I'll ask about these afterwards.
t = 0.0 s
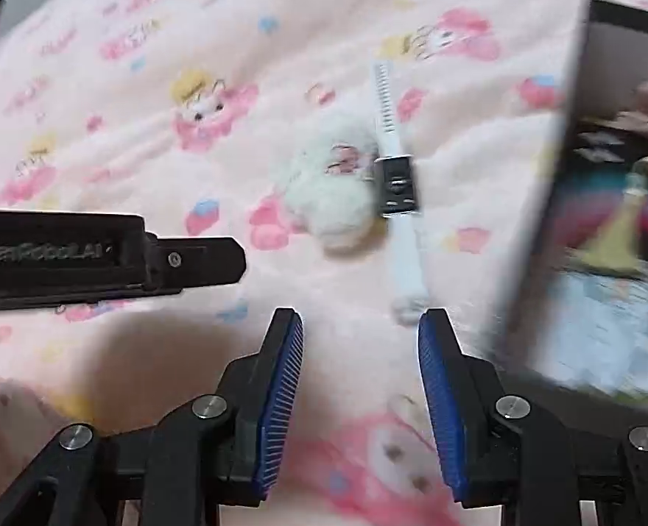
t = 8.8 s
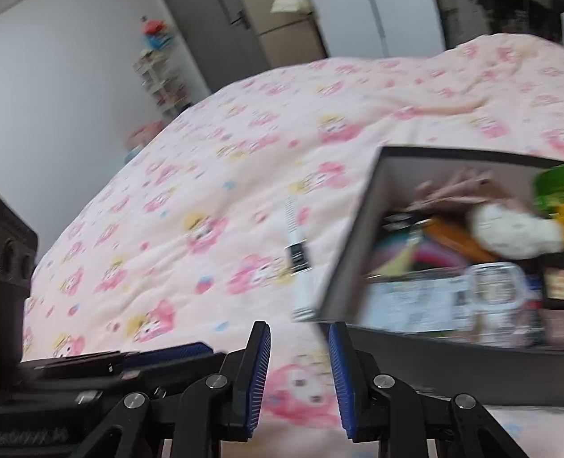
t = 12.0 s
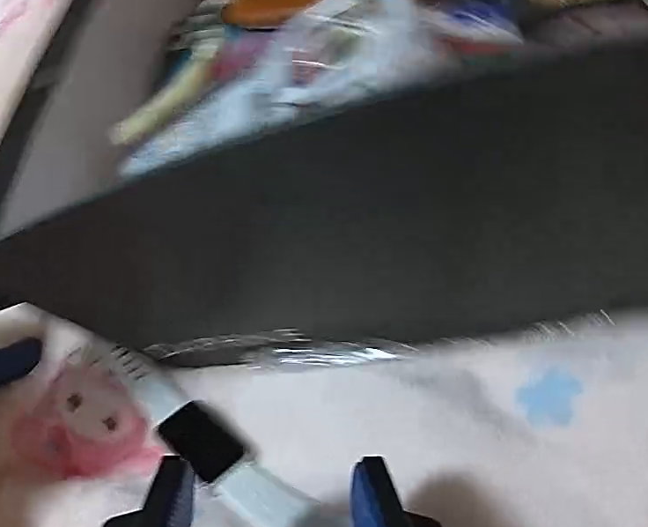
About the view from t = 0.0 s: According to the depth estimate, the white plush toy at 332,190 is 25.6 cm from the camera.
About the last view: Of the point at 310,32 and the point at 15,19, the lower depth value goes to the point at 310,32.
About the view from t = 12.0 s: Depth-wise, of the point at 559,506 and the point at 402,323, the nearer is the point at 559,506.
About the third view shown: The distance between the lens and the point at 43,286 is 16.2 cm.
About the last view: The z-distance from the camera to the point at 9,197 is 17.8 cm.
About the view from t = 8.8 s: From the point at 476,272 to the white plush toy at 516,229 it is 5.7 cm.
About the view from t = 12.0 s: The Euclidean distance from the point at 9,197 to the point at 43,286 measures 4.4 cm.
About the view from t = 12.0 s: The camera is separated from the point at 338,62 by 16.7 cm.
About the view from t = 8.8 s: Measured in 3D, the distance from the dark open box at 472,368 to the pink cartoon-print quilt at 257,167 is 45.6 cm.
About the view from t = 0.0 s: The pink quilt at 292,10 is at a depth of 37.9 cm.
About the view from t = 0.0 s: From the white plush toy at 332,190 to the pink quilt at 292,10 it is 23.3 cm.
